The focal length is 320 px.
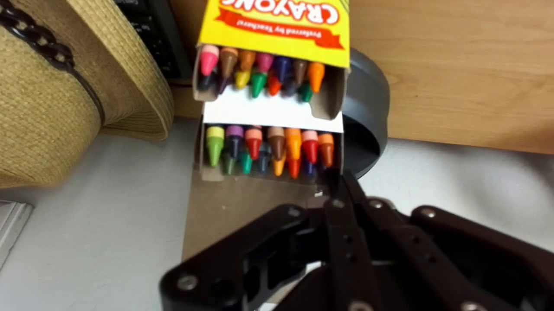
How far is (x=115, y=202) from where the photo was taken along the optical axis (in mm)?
363

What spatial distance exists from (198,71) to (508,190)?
39.0 cm

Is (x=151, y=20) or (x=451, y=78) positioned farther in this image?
(x=451, y=78)

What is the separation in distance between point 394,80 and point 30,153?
28.9 centimetres

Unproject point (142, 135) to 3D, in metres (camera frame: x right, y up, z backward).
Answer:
(-0.166, 0.025, -0.384)

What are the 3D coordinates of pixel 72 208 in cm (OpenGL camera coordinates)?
(-23.4, -5.9, -35.9)

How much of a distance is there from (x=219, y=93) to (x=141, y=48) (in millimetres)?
110

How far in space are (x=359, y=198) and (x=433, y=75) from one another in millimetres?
189

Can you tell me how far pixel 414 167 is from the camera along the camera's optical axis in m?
0.386

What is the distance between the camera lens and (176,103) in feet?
1.106

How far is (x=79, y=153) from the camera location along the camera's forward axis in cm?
28.3

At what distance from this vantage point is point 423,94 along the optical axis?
0.294 metres

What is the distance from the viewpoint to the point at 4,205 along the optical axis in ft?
1.119

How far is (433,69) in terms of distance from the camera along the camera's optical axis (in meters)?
0.265

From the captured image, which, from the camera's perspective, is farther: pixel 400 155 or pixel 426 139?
pixel 400 155

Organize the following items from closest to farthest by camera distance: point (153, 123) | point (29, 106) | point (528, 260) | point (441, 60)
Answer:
1. point (528, 260)
2. point (29, 106)
3. point (441, 60)
4. point (153, 123)

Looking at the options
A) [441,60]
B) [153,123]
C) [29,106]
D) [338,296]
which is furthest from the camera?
[153,123]

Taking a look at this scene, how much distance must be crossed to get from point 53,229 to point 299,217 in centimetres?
35.0

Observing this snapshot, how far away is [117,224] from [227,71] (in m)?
0.281

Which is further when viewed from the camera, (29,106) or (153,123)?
(153,123)

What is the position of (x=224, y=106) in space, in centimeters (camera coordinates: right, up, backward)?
(-2.7, 2.5, -15.7)

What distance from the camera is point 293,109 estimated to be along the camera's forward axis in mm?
160

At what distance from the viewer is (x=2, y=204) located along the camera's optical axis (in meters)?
0.345
